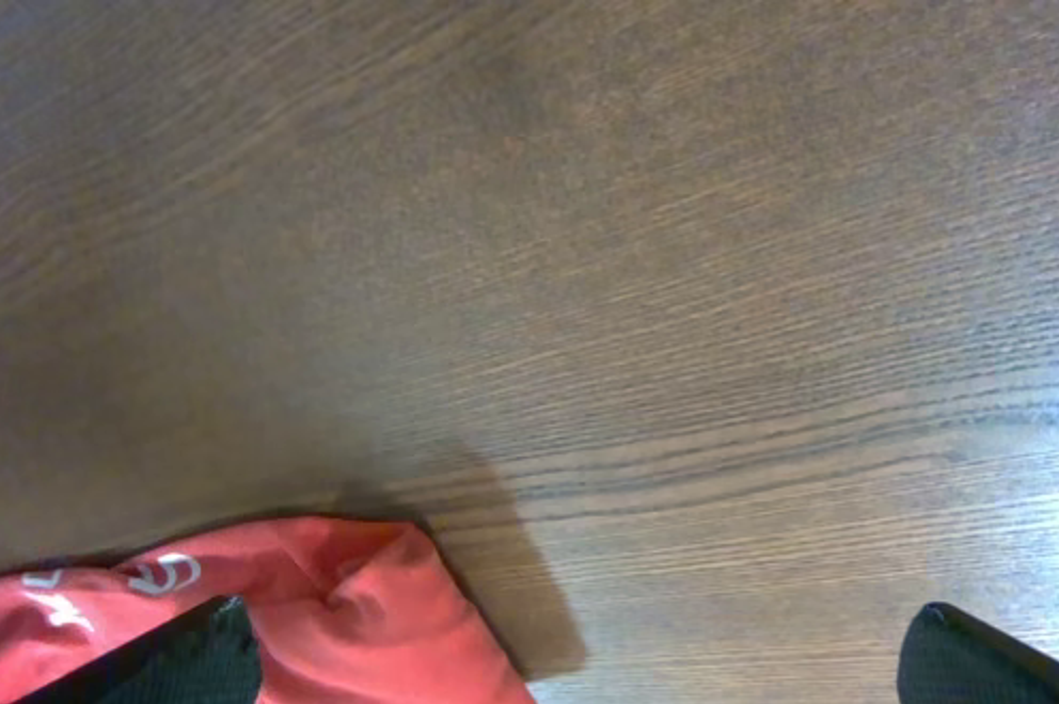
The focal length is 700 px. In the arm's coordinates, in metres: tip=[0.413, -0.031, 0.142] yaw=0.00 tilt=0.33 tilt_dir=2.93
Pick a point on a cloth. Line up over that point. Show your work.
Cloth: pixel (393, 685)
Going straight down, the gripper lands at: (729, 333)
Gap right in the picture ≈ -0.118 m
Gap up in the picture ≈ -0.148 m
Picture right, in the arm's axes = (cos(yaw), sin(yaw)) = (cos(0.00), sin(0.00)) = (1.000, 0.000)
Picture up, in the arm's axes = (-sin(yaw), cos(yaw)) = (0.000, 1.000)
Move = gap right × picture right + gap up × picture up = -0.118 × (1.000, 0.000) + (-0.148) × (0.000, 1.000) = (-0.118, -0.148) m
Goal = tip + move = (0.413, -0.031) + (-0.118, -0.148) = (0.295, -0.179) m
Length of the move = √((-0.118)² + (-0.148)²) = 0.189 m
Already lined up (within 0.02 m)? 0.189 ≥ 0.02, so no
